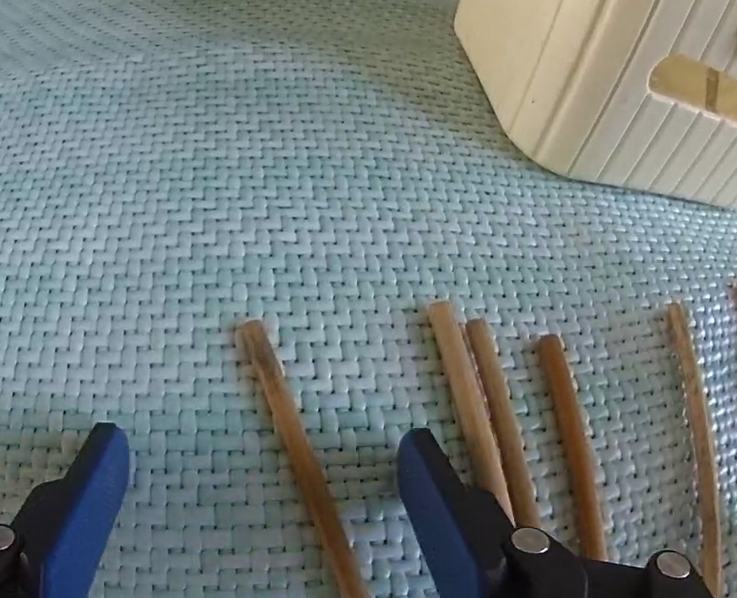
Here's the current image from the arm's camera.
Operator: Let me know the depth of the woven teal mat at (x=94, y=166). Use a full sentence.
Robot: Measured from the camera, the woven teal mat at (x=94, y=166) is 6.1 inches away.
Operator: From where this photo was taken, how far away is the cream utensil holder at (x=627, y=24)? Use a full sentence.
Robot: In this image, the depth of the cream utensil holder at (x=627, y=24) is roughly 5.3 inches.
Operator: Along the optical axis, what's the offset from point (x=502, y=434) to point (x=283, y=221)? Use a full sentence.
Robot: Seen from the camera, point (x=283, y=221) lies further off than point (x=502, y=434) by about 1.0 inches.
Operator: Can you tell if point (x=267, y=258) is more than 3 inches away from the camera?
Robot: Yep.
